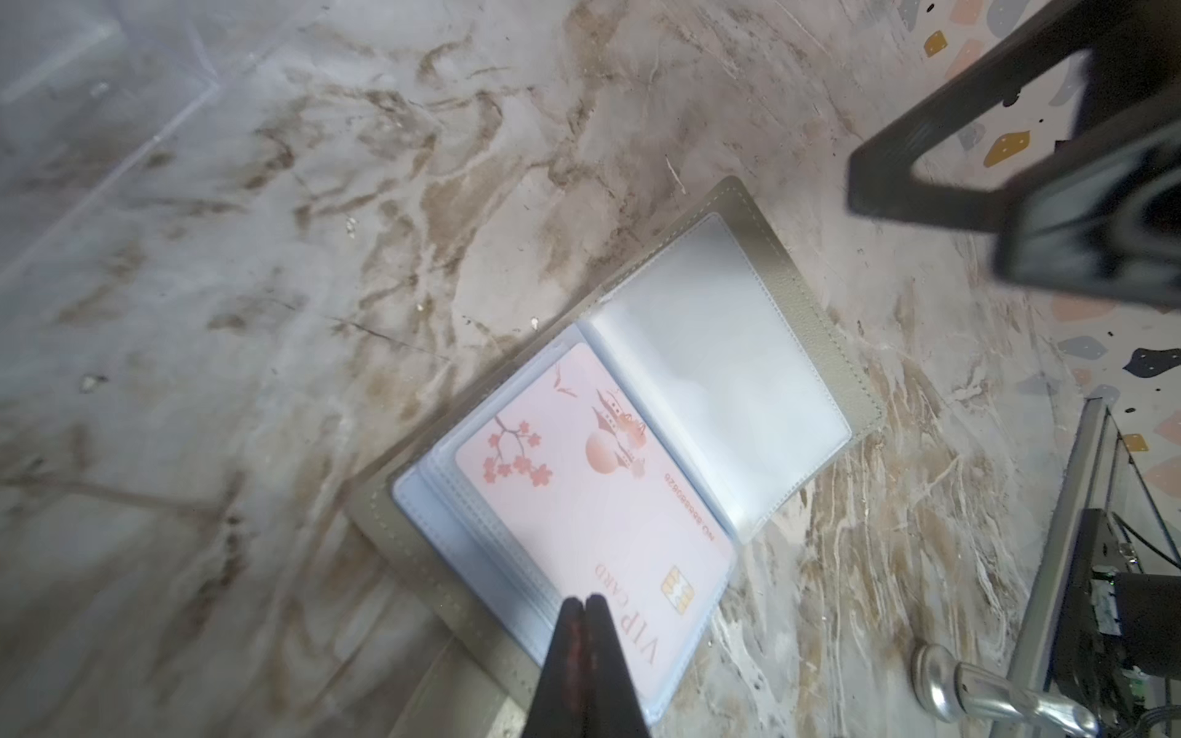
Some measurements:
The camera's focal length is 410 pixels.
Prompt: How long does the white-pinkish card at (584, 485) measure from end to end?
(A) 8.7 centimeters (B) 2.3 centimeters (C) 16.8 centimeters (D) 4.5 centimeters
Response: (A) 8.7 centimeters

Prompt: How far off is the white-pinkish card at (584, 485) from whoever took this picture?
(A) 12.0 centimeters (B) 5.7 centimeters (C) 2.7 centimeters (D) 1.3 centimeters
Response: (A) 12.0 centimeters

